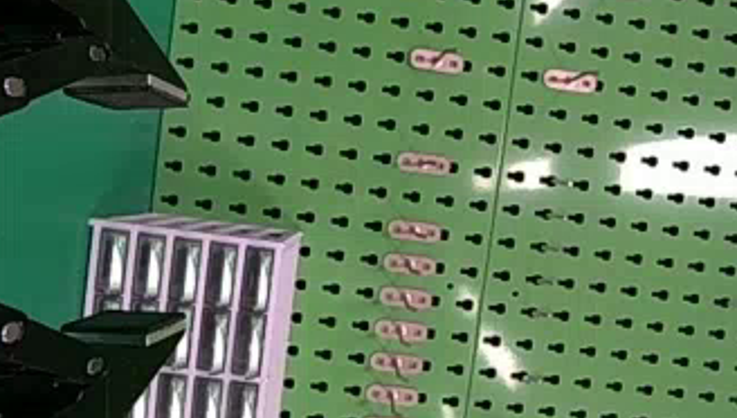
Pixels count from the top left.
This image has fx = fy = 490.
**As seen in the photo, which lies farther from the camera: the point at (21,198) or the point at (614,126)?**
the point at (614,126)

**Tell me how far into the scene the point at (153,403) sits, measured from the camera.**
573 millimeters

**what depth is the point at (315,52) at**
703 millimeters

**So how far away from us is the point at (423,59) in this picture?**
699 millimeters

